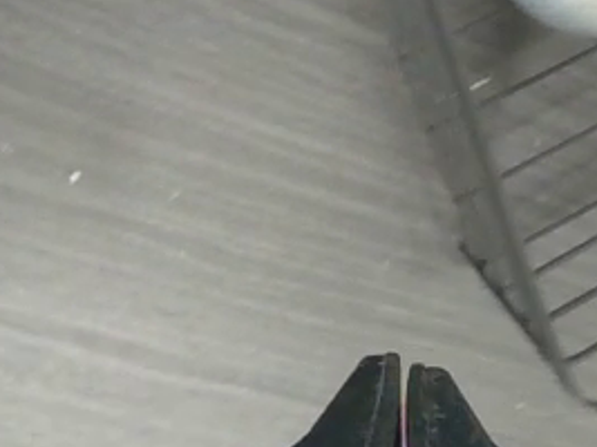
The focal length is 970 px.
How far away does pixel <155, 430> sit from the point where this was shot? 15.5 inches.
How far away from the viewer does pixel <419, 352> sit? 16.4 inches.
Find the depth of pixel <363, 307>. 16.0 inches.
